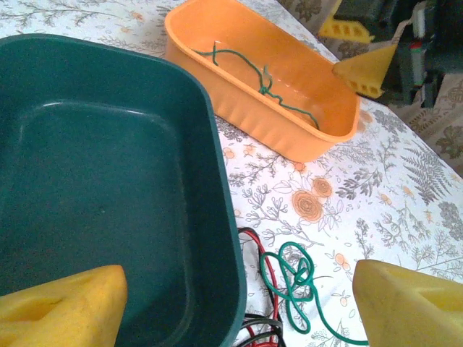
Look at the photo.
The gripper lines up with the orange tray at (x=283, y=137) by moving to the right.
On the horizontal axis of the image, the teal tray at (x=221, y=167) is positioned relative to the gripper on the left.
toward the teal tray at (x=221, y=167), the camera-relative depth direction for the orange tray at (x=283, y=137): closer
